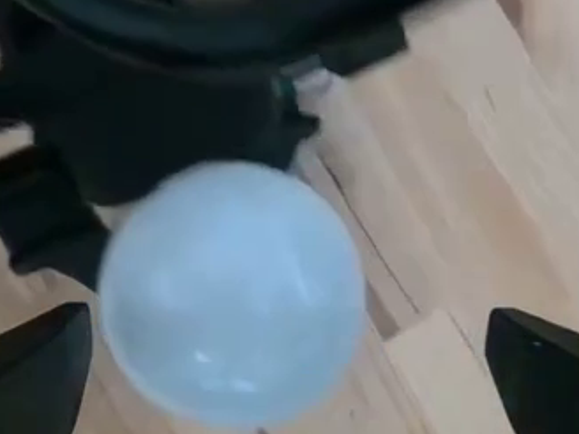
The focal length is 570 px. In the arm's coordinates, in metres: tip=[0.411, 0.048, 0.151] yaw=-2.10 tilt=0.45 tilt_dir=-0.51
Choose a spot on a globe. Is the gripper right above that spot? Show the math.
Globe: pixel (233, 293)
Where the gripper would land: (293, 321)
Gap right in the picture ≈ -0.012 m
Gap up in the picture ≈ 0.005 m
Picture right, in the arm's axes = (cos(yaw), sin(yaw)) = (cos(-2.10), sin(-2.10)) = (-0.505, -0.863)
Picture up, in the arm's axes = (-sin(yaw), cos(yaw)) = (0.863, -0.505)
Move = gap right · picture right + gap up · picture up = -0.012 · (-0.505, -0.863) + 0.005 · (0.863, -0.505) = (0.010, 0.008) m
Target = tip + move = (0.411, 0.048) + (0.010, 0.008) = (0.421, 0.056) m
Length of the move = √(0.010² + 0.008²) = 0.013 m
Lined up (within 0.02 m)? 0.013 < 0.02, so yes
